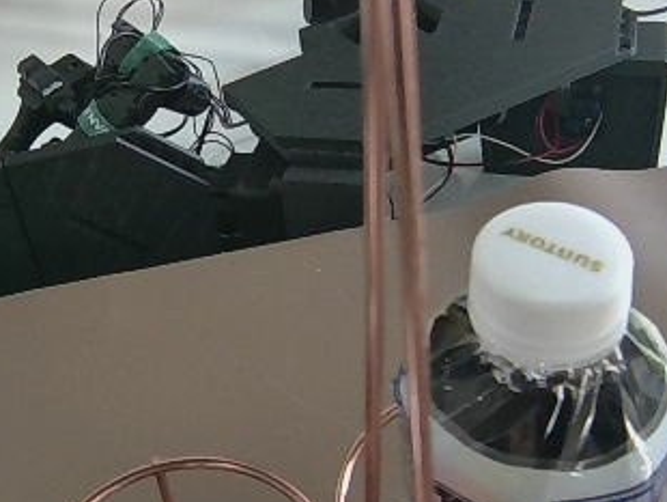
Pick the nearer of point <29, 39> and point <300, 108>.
point <300, 108>
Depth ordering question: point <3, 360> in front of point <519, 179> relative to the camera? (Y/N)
Y
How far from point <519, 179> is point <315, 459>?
roughly 34.4 cm
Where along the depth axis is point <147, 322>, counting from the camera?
roughly 48.3 cm
